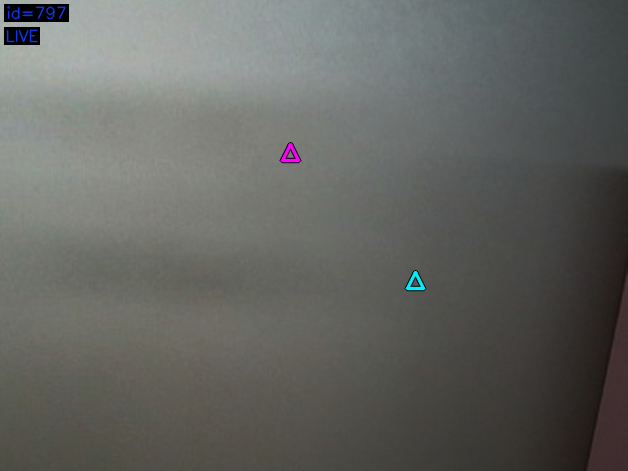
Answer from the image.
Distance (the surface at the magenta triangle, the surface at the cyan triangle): 11.3 centimetres.
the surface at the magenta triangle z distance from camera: 44.7 centimetres.
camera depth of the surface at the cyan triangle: 46.7 centimetres.
